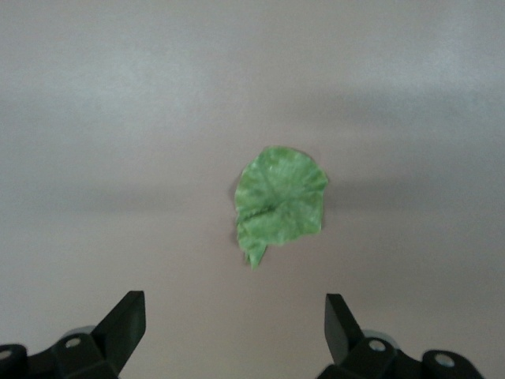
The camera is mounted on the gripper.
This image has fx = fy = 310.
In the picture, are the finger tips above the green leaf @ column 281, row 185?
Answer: no
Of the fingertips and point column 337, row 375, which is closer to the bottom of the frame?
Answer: point column 337, row 375
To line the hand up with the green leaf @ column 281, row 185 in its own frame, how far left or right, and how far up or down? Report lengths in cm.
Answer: right 3.9 centimetres, then up 5.4 centimetres
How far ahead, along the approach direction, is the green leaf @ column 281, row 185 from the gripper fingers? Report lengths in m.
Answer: 0.184 metres
